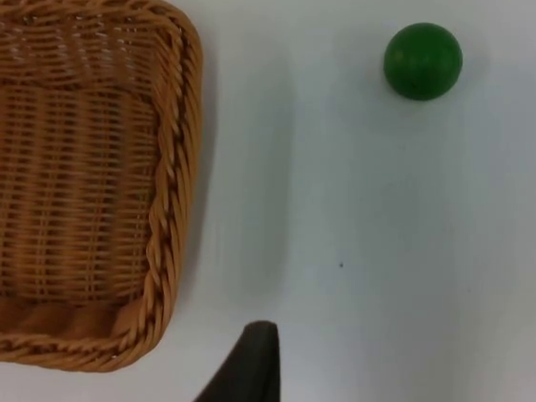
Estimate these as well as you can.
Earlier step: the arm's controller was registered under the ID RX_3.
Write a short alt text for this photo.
A wicker basket and a shiny green ball sit on a pale surface, seen from above.
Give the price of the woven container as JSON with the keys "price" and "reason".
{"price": null, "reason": "The photo doesn't show what the woven container cost, so I can't tell."}
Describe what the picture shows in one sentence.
An empty-looking brown woven basket is partly in view on the left of a pale surface, with a round green object at the upper right and a dark gripper tip at the bottom edge.
How wide should I open the fingers to get around the small green ball at (422, 60)?
4.4 cm.
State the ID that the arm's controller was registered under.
The controller was registered under the ID RX_3.
